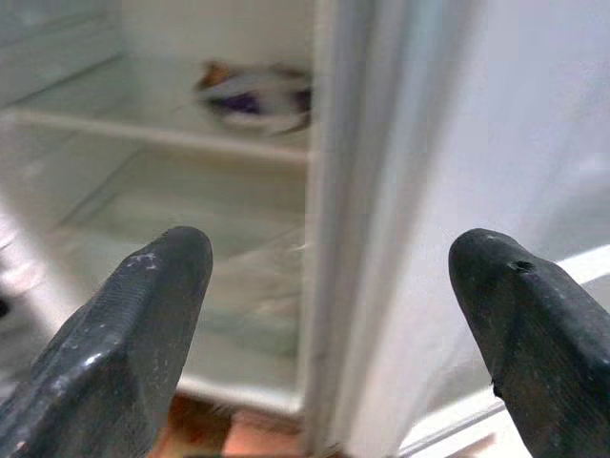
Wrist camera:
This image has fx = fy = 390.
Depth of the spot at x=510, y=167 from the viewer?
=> I'd estimate 7.5 in.
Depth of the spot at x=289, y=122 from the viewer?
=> I'd estimate 16.1 in.
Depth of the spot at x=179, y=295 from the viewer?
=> I'd estimate 3.0 in.
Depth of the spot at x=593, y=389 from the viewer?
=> I'd estimate 2.2 in.
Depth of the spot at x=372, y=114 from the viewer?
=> I'd estimate 8.3 in.
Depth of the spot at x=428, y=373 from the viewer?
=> I'd estimate 13.0 in.
